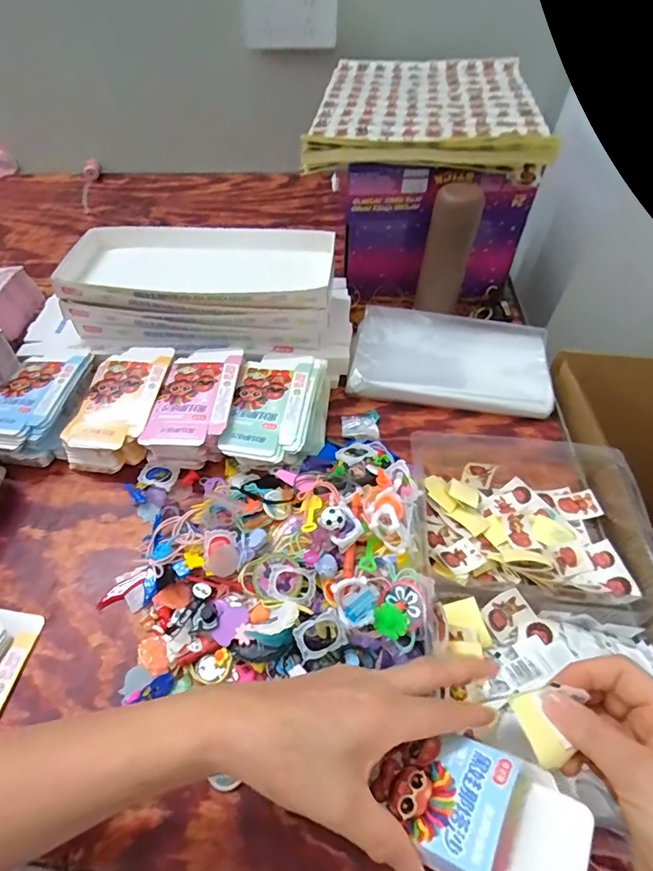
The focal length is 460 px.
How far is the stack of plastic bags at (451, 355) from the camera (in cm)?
62.0
